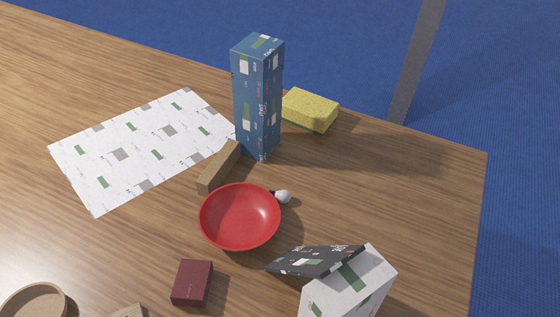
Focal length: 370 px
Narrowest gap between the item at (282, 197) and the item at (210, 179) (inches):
3.3
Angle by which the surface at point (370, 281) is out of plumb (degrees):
90
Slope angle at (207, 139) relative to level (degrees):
0
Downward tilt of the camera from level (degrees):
46
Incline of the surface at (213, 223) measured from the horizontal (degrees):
33
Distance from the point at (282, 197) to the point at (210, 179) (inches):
4.6
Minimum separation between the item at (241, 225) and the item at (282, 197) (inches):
0.5
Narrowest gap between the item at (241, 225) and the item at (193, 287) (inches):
0.8
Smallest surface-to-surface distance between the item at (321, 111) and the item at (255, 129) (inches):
2.2
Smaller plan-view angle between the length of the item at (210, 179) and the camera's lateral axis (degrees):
67
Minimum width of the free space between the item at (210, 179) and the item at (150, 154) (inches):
0.6
